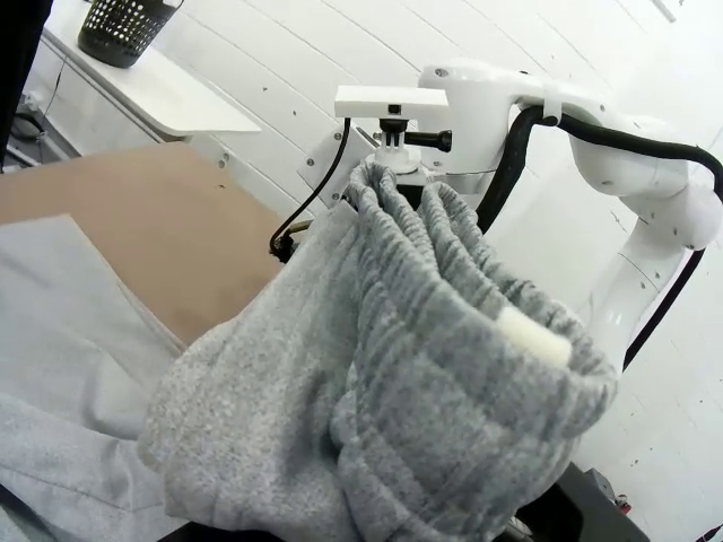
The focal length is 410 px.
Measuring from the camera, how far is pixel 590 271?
1752 mm

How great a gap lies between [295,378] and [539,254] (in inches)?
73.31

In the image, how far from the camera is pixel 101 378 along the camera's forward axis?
264 mm

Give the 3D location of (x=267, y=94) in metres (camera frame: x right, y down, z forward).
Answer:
(-0.405, -0.799, 1.650)

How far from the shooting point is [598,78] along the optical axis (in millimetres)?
1476

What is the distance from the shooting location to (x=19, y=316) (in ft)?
0.79

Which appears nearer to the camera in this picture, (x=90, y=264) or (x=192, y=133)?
(x=90, y=264)

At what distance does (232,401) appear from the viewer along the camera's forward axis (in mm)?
87

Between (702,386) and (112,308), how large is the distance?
2.54m

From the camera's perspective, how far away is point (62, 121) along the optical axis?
5.457ft

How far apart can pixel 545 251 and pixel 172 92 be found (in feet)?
5.30

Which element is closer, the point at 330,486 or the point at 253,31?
the point at 330,486

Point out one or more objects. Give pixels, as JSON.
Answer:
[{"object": "black mesh basket", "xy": [124, 28]}, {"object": "bunched waistband", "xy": [452, 340]}]

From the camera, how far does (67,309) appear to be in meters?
0.28

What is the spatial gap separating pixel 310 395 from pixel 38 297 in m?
0.31

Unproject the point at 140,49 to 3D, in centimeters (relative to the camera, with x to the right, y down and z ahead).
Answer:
(-57.0, -59.1, 84.3)

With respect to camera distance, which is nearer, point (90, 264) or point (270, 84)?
point (90, 264)

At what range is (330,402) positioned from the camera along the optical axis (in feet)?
0.30
